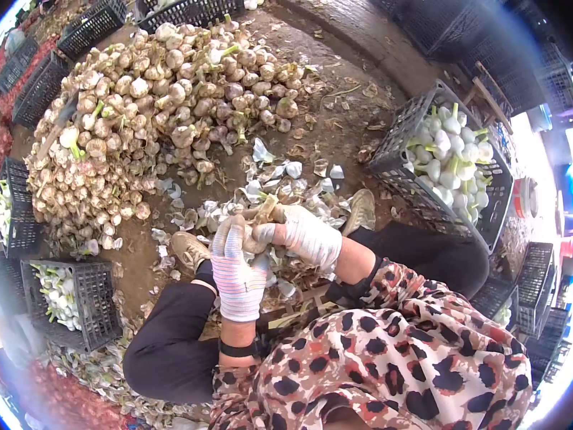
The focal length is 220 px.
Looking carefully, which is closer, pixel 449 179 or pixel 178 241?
pixel 449 179

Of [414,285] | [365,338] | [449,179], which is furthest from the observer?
[449,179]

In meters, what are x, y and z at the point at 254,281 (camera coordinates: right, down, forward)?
(-0.047, 0.098, 0.313)

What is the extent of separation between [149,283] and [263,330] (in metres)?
0.523

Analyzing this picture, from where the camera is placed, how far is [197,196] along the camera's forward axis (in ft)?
2.267

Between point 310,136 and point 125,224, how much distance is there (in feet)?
2.466

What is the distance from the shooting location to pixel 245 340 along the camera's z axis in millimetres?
305

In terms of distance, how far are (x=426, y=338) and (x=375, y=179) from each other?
64.7 centimetres

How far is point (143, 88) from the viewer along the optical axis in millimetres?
436

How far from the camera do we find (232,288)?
0.301 m

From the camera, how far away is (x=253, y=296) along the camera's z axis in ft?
1.039

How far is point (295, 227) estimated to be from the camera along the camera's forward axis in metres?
0.315

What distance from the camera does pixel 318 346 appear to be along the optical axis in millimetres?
255

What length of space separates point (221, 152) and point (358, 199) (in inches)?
18.72

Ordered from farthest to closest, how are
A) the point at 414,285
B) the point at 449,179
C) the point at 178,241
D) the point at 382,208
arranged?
the point at 382,208 > the point at 178,241 > the point at 449,179 > the point at 414,285

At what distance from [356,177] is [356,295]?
19.55 inches

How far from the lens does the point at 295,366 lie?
0.779 feet

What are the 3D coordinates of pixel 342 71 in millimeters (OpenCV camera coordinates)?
(233, -577, 732)

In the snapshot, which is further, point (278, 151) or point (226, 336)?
point (278, 151)

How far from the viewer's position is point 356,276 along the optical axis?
319 mm

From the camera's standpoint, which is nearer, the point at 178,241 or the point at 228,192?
the point at 178,241

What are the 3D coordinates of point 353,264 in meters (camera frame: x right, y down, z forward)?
(0.101, 0.074, 0.316)

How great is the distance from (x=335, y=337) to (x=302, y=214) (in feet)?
0.604
